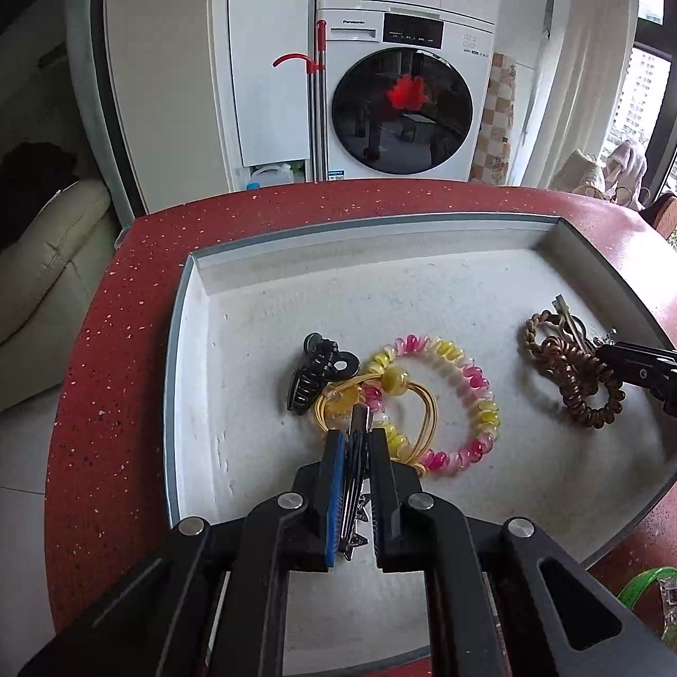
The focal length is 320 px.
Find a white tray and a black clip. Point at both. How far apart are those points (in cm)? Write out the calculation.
White tray: pixel (464, 278), depth: about 20.5 cm
Black clip: pixel (317, 370), depth: about 14.1 cm
Difference across the image: about 10.8 cm
Depth difference = 20.5 - 14.1 = 6.4 cm
Straight-line distance = sqrt(difference across the image^2 + depth difference^2) = sqrt(10.8^2 + 6.4^2) = 12.6 cm
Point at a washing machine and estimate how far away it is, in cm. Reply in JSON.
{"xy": [392, 113], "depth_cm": 83.7}
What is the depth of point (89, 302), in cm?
56.4
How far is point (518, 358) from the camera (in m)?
0.167
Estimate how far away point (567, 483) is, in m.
0.125
